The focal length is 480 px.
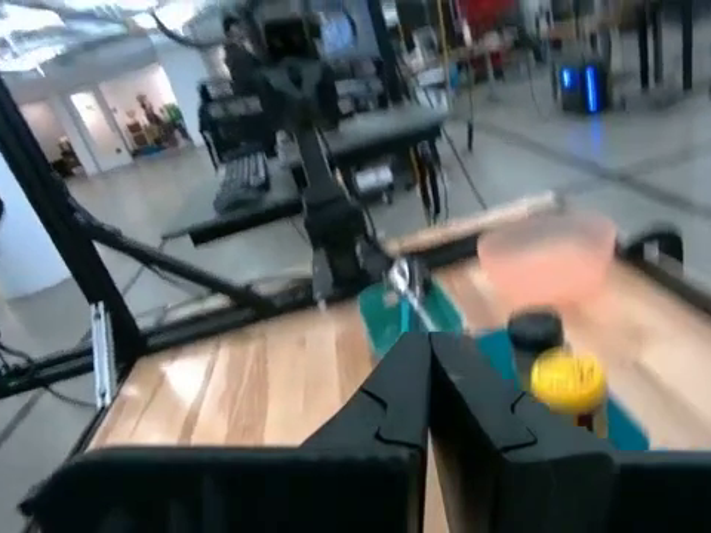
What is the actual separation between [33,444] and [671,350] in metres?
2.49

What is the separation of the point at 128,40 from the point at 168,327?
15.562ft

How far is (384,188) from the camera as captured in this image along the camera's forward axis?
3783 millimetres

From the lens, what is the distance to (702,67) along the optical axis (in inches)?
189.26

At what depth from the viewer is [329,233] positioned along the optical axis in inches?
28.45

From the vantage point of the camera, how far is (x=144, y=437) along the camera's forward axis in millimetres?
586

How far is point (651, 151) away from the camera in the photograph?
11.341ft

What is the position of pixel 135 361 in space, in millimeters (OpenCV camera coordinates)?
(-343, 150, 774)

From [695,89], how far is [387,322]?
5365 mm

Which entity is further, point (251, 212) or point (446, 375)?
point (251, 212)

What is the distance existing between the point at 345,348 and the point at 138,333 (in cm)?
35.2

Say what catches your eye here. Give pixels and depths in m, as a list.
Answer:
- yellow-lidded jar [571,376]: 0.315 m
- black-lidded jar [535,329]: 0.382 m

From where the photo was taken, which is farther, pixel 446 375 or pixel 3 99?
pixel 3 99

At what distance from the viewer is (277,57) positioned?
47.7 centimetres

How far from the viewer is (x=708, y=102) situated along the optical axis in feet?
13.45

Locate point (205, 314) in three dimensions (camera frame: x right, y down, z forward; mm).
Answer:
(-249, 80, 820)

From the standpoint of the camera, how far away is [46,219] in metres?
0.68

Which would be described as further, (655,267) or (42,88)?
(42,88)
